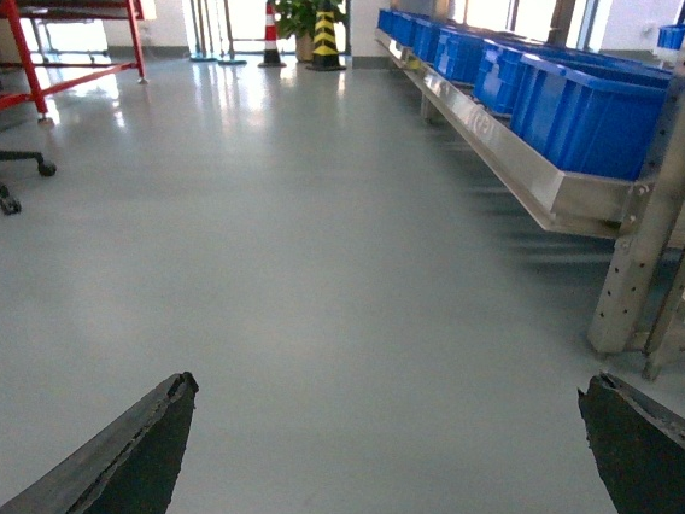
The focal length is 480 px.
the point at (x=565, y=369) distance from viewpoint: 93.0 centimetres
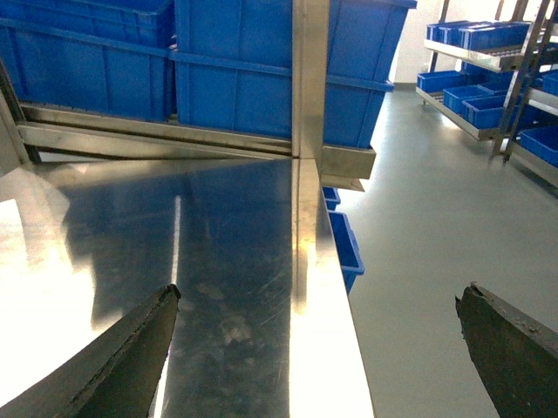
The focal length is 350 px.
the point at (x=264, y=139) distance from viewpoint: 78.0 centimetres
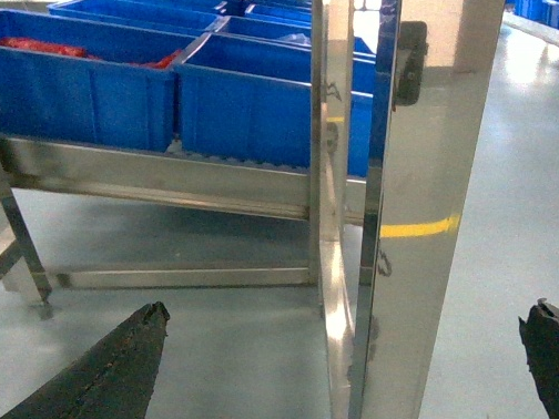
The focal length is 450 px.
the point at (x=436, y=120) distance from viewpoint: 16.9 centimetres
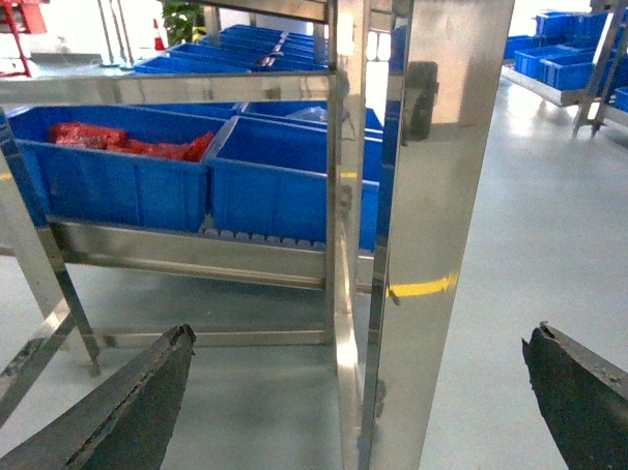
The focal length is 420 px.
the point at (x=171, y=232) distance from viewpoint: 88.6 centimetres
